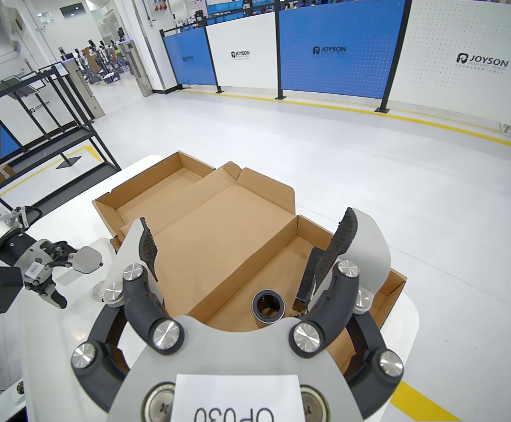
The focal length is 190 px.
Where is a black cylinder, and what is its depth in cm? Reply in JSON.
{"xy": [267, 307], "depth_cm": 32.7}
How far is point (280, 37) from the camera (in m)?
2.16
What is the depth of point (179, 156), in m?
0.68
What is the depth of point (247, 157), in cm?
192.7
